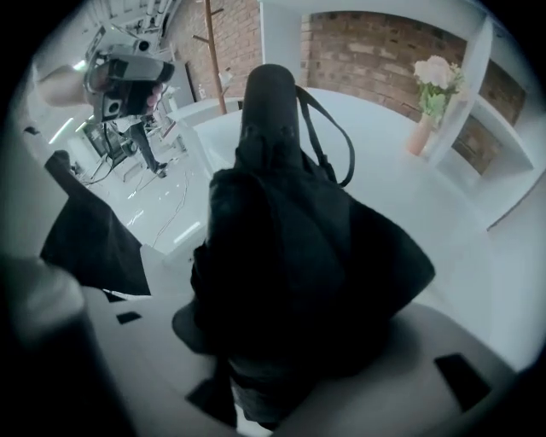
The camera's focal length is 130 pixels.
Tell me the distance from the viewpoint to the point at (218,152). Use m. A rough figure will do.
0.35 m.

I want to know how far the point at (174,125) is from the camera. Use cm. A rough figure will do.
104 cm.

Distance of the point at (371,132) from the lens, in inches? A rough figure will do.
12 in.

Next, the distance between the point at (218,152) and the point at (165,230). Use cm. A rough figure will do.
102 cm.

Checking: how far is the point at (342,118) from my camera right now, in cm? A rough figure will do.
36 cm.

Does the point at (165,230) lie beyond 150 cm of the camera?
No.

